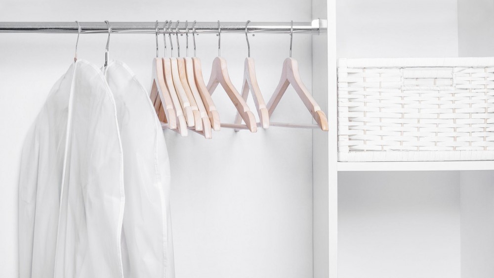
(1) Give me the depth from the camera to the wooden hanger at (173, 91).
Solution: 1.21 metres.
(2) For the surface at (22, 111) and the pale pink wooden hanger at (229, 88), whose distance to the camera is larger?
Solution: The surface at (22, 111).
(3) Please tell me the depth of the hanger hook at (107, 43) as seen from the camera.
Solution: 1.29 metres.
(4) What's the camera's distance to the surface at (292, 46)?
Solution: 1.51 metres.
